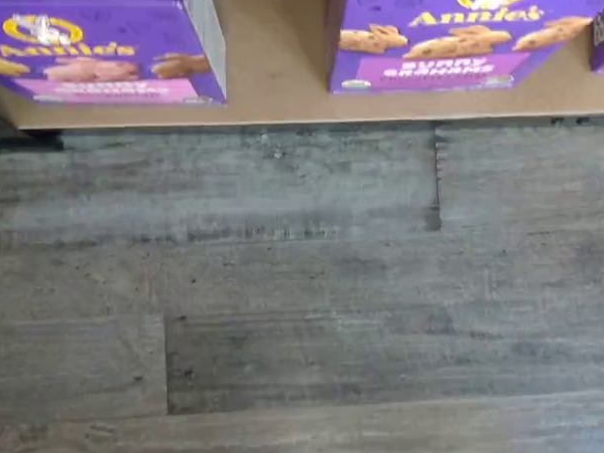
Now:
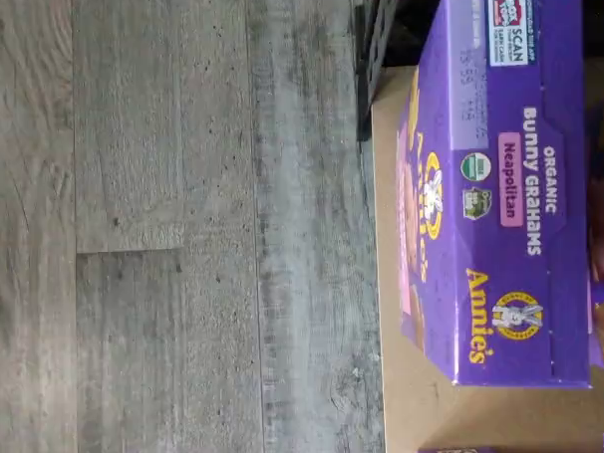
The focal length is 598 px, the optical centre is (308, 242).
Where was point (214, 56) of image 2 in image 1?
out of view
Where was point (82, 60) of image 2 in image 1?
out of view
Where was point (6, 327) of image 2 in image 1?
out of view
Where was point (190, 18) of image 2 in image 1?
out of view
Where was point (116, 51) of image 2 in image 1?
out of view
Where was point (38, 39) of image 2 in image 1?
out of view
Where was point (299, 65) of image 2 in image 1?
out of view
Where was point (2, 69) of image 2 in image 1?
out of view
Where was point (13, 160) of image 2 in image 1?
out of view
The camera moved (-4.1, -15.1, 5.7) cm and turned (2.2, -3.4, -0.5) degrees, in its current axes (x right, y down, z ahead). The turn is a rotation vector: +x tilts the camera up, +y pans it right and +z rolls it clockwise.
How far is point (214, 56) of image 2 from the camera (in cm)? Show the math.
Same point in image 1: out of view, so can't triangulate
Depth by eye ≈ 43.3 cm
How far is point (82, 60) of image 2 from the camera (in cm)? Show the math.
Same point in image 1: out of view, so can't triangulate
Depth by eye ≈ 43.8 cm
